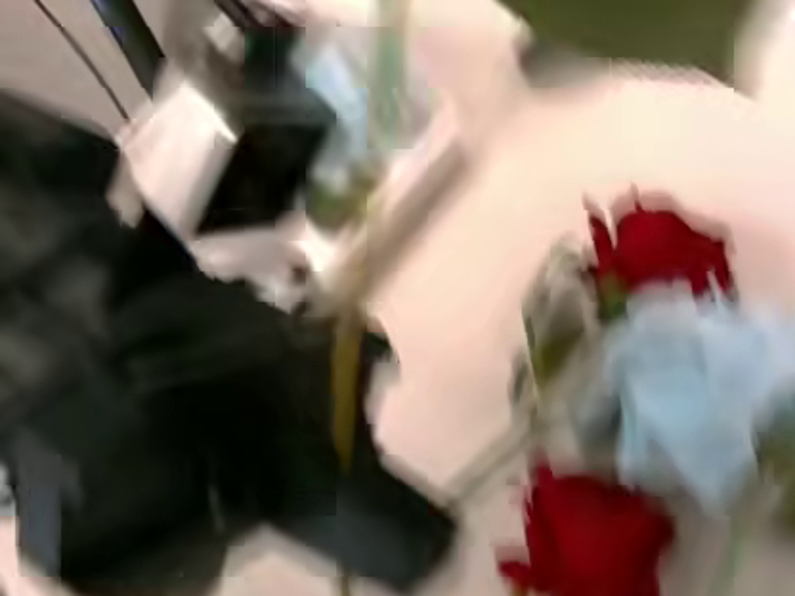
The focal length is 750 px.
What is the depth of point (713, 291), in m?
0.394
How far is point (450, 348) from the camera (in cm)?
51.5
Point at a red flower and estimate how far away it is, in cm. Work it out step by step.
Location: (601, 554)
Edge pixels: (526, 529), (656, 580)
Apparent size = √((656 − 526)² + (580 − 529)²) = 140 px
Actual size ≈ 6.9 cm
Distance from the camera = focal length × actual size ÷ apparent size = 750 × 6.9 ÷ 140 = 37.0 cm
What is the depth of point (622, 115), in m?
0.548
